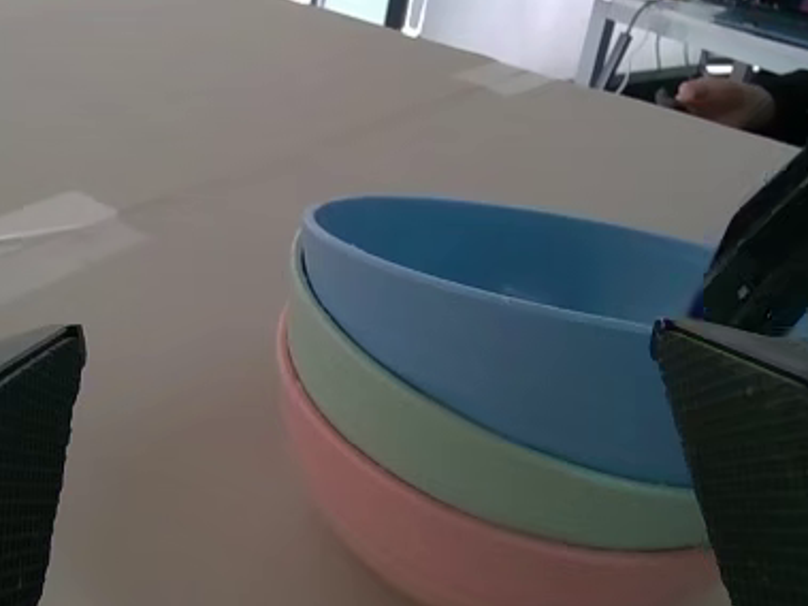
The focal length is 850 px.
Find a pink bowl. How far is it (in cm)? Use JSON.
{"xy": [504, 581], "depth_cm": 19.1}
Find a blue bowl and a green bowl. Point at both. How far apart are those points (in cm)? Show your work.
Blue bowl: pixel (514, 314), depth ≈ 16.8 cm
Green bowl: pixel (480, 474), depth ≈ 18.3 cm
Gap across the image ≈ 3.6 cm
Depth gap = 18.3 - 16.8 = 1.5 cm
Straight-line distance = √(gap across the image² + depth gap²) = √(3.6² + 1.5²) = 3.9 cm
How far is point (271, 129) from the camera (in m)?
0.551
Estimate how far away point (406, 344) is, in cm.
18.8
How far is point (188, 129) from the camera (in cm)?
52.9
